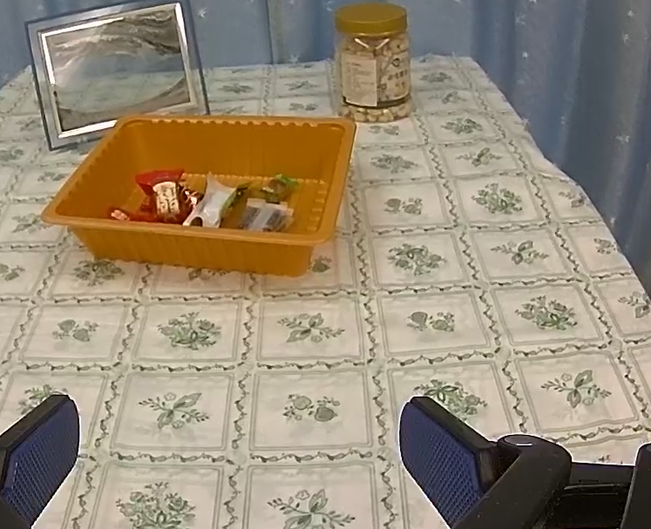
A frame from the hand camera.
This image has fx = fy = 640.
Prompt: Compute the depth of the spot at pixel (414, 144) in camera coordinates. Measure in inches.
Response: Looking through the camera, the spot at pixel (414, 144) is about 30.5 in away.

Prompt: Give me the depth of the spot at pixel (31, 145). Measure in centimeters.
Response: The spot at pixel (31, 145) has a depth from the camera of 80.4 cm.

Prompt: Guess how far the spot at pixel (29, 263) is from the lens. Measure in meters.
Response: The distance from the camera to the spot at pixel (29, 263) is 0.607 m.

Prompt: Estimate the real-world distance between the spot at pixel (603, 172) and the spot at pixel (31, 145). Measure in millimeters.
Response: The spot at pixel (31, 145) lies at a distance from the spot at pixel (603, 172) of about 1003 mm.

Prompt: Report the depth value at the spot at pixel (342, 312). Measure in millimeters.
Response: In this image, the depth of the spot at pixel (342, 312) is roughly 546 mm.

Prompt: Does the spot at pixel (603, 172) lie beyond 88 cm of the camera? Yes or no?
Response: yes

